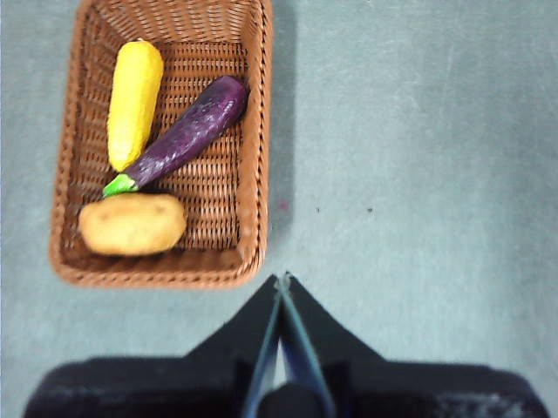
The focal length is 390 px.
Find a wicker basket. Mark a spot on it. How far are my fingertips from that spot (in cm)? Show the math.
Where the fingertips would meet: at (285, 283), depth ≈ 13.4 cm
Wicker basket: at (248, 131), depth ≈ 38.0 cm
Forward = object depth - fingertip depth = 38.0 - 13.4 = 24.6 cm
Right of the fingertips ≈ -3.6 cm
Down from the fingertips ≈ -10.0 cm
Straight-line distance = √(forward² + right² + down²) = √(24.6² + (-3.6)² + (-10.0)²) = 26.8 cm
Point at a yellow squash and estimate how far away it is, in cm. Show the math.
Location: (135, 104)
Edge pixels: (117, 172), (145, 41)
Apparent size = √((145 - 117)² + (172 - 41)²) = 134 px
True size ≈ 13.0 cm
Distance from the camera = focal length · true size / apparent size = 390 · 13.0 / 134 = 37.8 cm
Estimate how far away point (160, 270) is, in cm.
33.9
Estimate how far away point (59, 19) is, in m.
0.450
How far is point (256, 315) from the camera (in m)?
0.096
